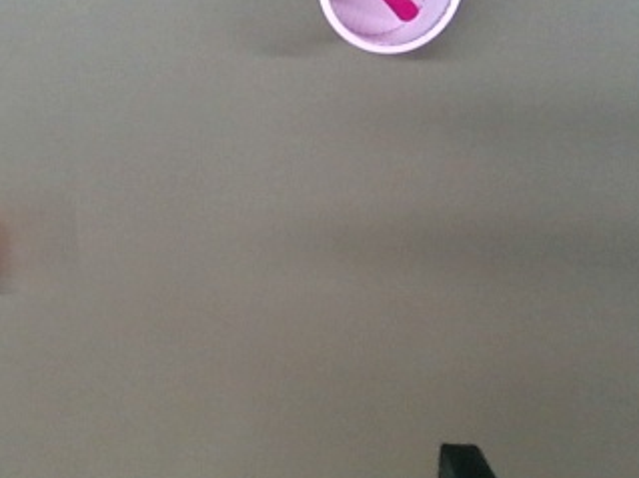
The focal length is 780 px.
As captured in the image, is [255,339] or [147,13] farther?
[255,339]

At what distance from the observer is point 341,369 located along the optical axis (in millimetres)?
662

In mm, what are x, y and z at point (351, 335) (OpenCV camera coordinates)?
(25, 79, 653)

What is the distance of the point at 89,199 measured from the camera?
1.997 feet

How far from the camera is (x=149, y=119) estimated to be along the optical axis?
1.938 feet

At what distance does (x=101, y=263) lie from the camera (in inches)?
24.62

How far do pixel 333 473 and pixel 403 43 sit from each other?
38.4cm

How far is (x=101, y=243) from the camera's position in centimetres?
62.0

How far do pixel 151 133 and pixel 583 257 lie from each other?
0.358 meters

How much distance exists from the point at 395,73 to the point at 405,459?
333mm

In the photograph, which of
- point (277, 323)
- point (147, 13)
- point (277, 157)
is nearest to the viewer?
point (147, 13)

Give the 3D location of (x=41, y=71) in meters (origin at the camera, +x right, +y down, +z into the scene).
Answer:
(-0.214, -0.129, 0.576)

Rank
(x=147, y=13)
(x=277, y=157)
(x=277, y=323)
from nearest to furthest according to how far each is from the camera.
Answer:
(x=147, y=13) < (x=277, y=157) < (x=277, y=323)

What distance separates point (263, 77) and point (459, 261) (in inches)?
8.48

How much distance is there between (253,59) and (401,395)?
1.006ft

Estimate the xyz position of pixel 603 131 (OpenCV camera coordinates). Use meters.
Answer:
(0.217, -0.084, 0.610)

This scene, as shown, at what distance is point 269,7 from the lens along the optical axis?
1.866 ft

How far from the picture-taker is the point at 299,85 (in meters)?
0.588

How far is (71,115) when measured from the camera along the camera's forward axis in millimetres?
587

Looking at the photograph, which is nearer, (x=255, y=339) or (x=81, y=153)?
(x=81, y=153)

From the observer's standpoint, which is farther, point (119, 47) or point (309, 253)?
point (309, 253)

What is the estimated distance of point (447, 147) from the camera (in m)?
0.608

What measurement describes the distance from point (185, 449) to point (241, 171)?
0.834ft
